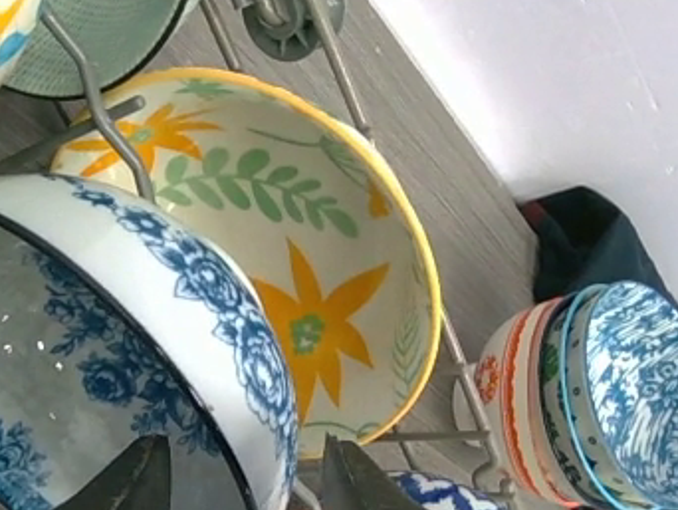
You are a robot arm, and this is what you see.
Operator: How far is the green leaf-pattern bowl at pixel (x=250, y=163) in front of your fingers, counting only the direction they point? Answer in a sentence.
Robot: Along where the gripper points, the separation between its tips and the green leaf-pattern bowl at pixel (x=250, y=163) is 119 millimeters.
